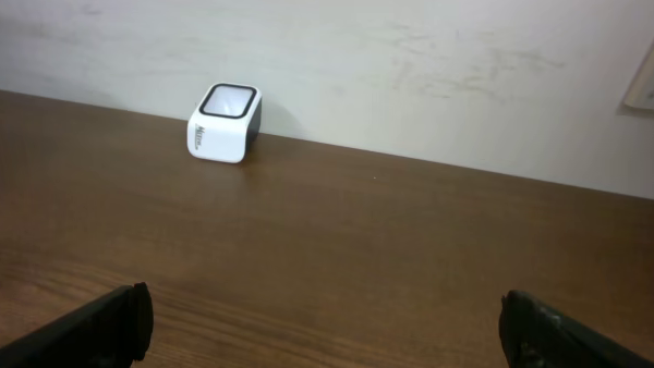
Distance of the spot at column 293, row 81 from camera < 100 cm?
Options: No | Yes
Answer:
Yes
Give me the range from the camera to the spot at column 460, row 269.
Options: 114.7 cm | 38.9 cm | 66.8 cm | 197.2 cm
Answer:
38.9 cm
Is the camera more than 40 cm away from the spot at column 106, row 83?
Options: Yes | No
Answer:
Yes
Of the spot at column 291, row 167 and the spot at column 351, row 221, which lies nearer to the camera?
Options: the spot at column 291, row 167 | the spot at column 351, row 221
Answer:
the spot at column 351, row 221
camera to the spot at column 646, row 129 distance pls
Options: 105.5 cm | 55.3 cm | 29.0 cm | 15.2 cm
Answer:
55.3 cm
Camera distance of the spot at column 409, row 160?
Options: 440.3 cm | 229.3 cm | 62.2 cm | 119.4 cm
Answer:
62.2 cm
